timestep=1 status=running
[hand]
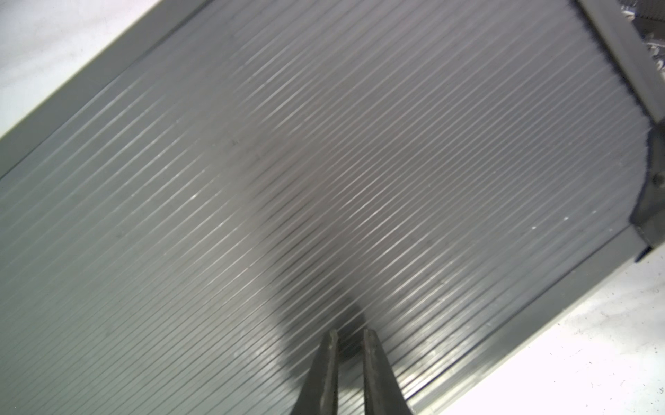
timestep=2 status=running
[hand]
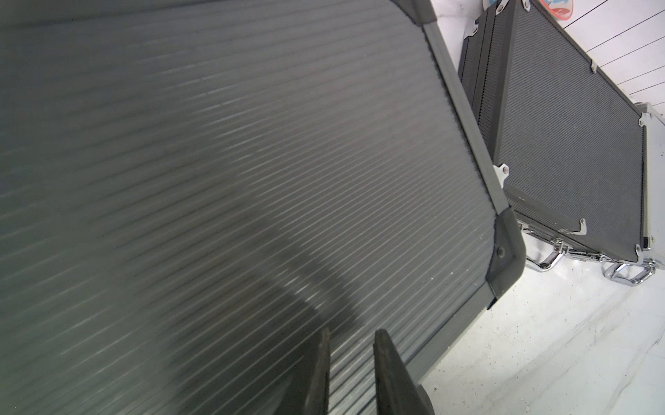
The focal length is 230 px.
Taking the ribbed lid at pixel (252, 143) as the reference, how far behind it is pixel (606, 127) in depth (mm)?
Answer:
181 millimetres.
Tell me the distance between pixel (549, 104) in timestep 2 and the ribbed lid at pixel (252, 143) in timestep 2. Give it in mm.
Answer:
287 millimetres.
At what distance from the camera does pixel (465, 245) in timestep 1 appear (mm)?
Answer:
104 millimetres.
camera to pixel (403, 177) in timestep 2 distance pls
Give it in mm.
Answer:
123 millimetres.
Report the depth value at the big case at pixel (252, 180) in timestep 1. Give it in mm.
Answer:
105 millimetres.
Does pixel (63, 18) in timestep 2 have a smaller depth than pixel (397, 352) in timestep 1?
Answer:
Yep.
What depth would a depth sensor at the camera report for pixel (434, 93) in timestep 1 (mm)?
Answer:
101 millimetres.
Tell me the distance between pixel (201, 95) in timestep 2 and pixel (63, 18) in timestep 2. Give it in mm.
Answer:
41 millimetres.
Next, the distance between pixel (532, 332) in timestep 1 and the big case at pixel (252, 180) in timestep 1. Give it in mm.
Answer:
142 millimetres.
